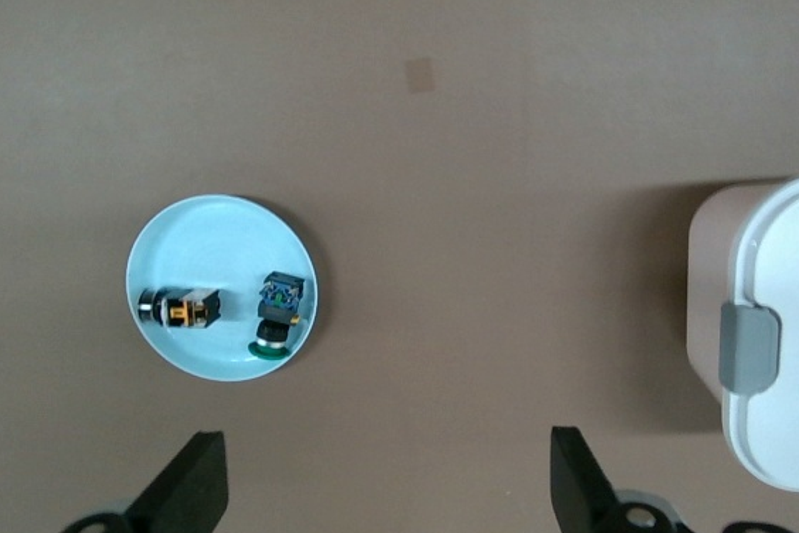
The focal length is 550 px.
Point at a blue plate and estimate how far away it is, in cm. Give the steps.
Location: (221, 243)
Edge pixels: (126, 288), (316, 288)
Size in the image = 316 - 126 = 190 px
Actual size: about 18.5 cm
Distance from the camera = focal length * actual size / size in the image = 550 * 18.5 / 190 = 53.6 cm
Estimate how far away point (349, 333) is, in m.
0.55
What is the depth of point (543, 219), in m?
0.52
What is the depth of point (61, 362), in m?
0.56
